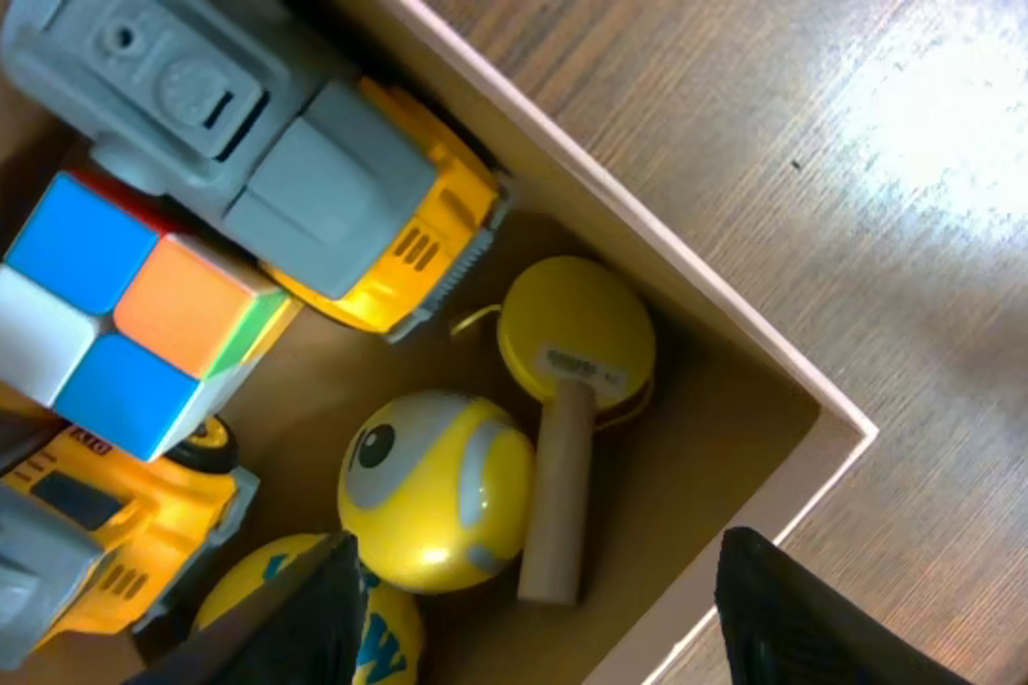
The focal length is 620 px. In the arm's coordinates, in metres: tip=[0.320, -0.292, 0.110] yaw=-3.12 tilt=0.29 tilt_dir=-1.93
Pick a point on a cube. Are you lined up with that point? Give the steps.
Cube: pixel (25, 335)
Going straight down, the gripper lands at: (510, 409)
Error right in the picture ≈ -0.114 m
Error up in the picture ≈ 0.025 m
Picture right, in the arm's axes = (cos(yaw), sin(yaw)) = (cos(-3.12), sin(-3.12)) = (-1.000, -0.022)
Picture up, in the arm's axes = (-sin(yaw), cos(yaw)) = (0.022, -1.000)
Move = error right × picture right + error up × picture up = -0.114 × (-1.000, -0.022) + 0.025 × (0.022, -1.000) = (0.115, -0.022) m
Target = tip + move = (0.320, -0.292) + (0.115, -0.022) = (0.435, -0.314) m
Distance to move = √(0.115² + (-0.022)²) = 0.117 m
Lined up (within 0.02 m)? 0.117 ≥ 0.02, so no
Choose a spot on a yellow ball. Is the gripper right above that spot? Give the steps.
Yellow ball: pixel (436, 467)
Going straight down, the gripper lands at: (510, 409)
Error right in the picture ≈ -0.020 m
Error up in the picture ≈ -0.011 m
Picture right, in the arm's axes = (cos(yaw), sin(yaw)) = (cos(-3.12), sin(-3.12)) = (-1.000, -0.022)
Picture up, in the arm's axes = (-sin(yaw), cos(yaw)) = (0.022, -1.000)
Move = error right × picture right + error up × picture up = -0.020 × (-1.000, -0.022) + (-0.011) × (0.022, -1.000) = (0.020, 0.011) m
Target = tip + move = (0.320, -0.292) + (0.020, 0.011) = (0.340, -0.281) m
Distance to move = √(0.020² + 0.011²) = 0.023 m
Lined up (within 0.02 m)? 0.023 ≥ 0.02, so no
